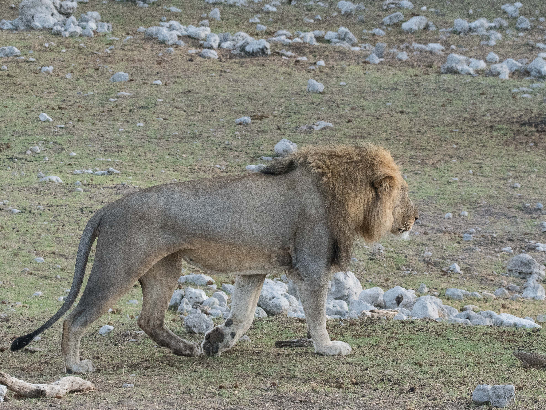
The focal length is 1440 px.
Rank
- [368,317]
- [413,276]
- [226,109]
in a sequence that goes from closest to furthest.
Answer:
[368,317], [413,276], [226,109]

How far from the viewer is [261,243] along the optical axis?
36.2ft

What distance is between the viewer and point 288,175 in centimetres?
1158

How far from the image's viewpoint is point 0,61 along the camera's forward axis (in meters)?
32.4

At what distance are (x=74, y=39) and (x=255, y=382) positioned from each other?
88.7 ft

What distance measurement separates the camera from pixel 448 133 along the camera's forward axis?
1132 inches

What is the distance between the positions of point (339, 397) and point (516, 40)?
1382 inches

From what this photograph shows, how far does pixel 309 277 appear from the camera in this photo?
11125 mm

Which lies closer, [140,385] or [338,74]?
[140,385]

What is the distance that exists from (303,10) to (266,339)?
34136 millimetres

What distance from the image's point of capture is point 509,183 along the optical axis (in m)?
24.7

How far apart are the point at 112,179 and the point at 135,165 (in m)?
1.69

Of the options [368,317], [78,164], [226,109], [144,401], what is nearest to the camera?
[144,401]

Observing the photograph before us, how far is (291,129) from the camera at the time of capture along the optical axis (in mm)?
27891

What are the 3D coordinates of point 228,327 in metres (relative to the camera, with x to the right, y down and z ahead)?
(-0.36, 0.99, 11.61)

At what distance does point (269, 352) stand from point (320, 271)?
42.6 inches

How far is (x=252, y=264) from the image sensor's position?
1118cm

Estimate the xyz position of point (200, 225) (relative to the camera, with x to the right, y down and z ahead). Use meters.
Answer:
(-0.53, 0.15, 10.62)

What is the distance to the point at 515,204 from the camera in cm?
2308

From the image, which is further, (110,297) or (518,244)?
(518,244)

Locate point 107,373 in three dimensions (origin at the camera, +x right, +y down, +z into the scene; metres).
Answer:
(-1.19, 1.21, 10.32)

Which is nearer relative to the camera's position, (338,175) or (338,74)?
(338,175)

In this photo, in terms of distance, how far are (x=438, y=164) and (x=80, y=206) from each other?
28.0 feet
